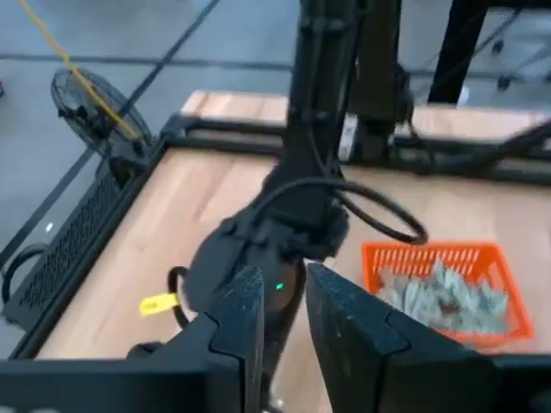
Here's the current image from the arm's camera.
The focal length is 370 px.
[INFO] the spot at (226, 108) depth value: 74.3 cm.
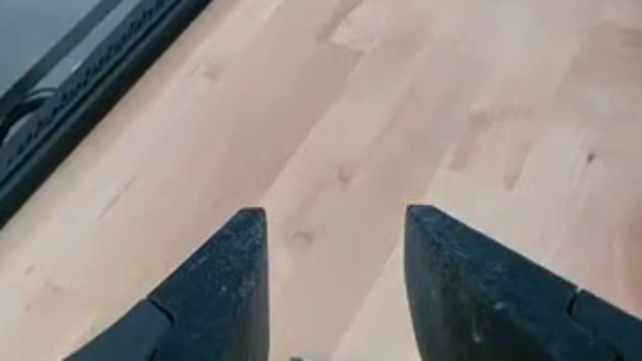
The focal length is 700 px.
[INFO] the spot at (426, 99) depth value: 49.1 cm.
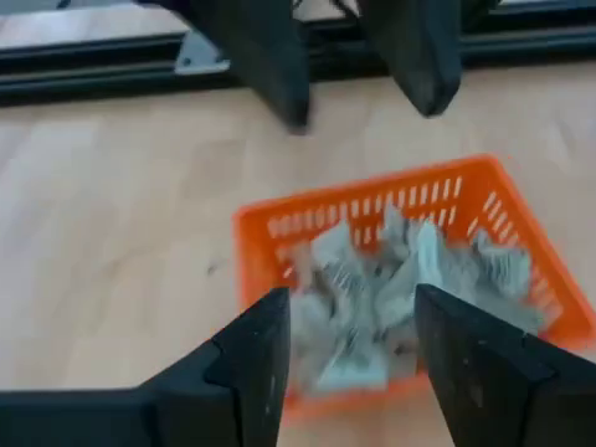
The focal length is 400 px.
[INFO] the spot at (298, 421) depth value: 20.9 cm.
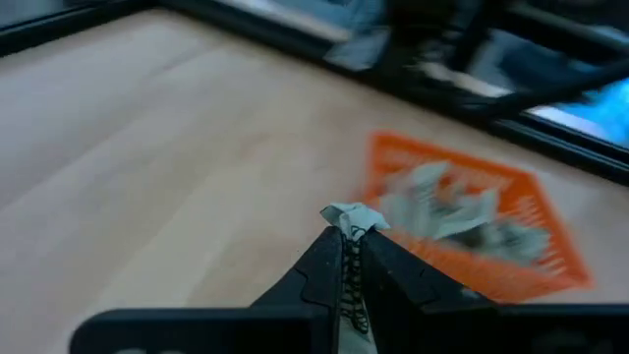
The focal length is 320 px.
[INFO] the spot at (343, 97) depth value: 41.1 cm.
